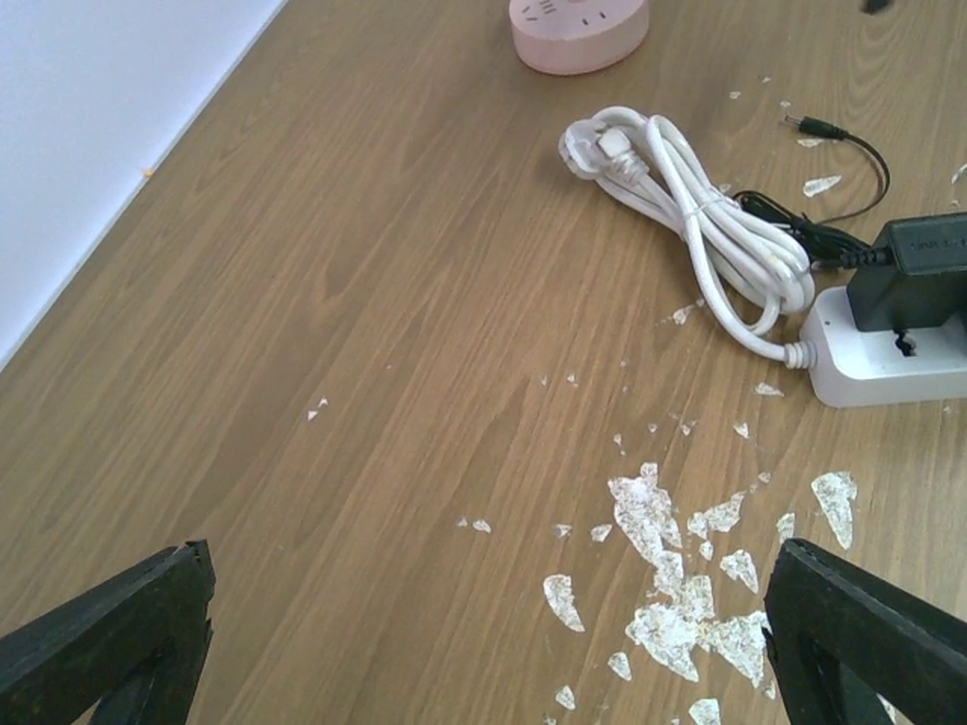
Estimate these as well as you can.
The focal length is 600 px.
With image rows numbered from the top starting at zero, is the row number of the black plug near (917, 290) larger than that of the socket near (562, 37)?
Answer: Yes.
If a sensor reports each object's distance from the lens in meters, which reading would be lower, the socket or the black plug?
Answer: The black plug.
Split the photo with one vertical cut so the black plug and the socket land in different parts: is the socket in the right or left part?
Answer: Left.
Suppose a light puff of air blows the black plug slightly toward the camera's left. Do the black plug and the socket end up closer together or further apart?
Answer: Closer together.
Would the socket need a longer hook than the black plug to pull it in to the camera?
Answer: Yes.
